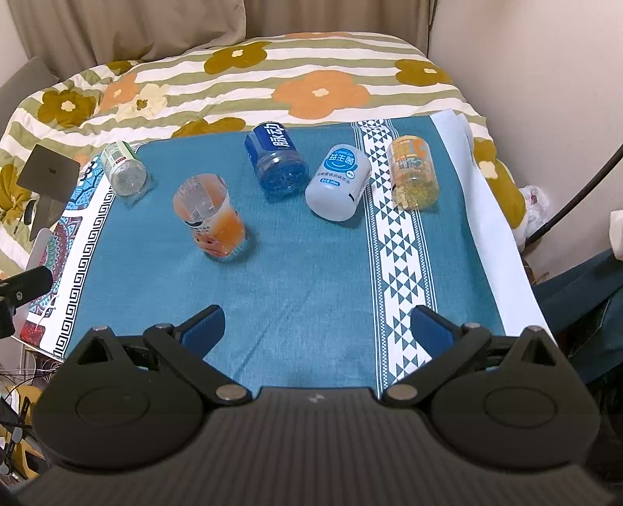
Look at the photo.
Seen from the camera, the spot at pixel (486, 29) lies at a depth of 27.5 inches.
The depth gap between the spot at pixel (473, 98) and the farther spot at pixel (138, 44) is 7.3 inches.
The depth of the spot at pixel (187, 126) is 30.5 inches.
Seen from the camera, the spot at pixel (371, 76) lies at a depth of 33.7 inches.
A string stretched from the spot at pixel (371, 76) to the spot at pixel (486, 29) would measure 19.6 inches.
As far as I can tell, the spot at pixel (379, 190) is 14.6 inches from the camera.
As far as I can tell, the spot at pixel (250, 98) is 32.0 inches from the camera.
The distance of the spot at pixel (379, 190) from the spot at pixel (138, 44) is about 64.8 inches.
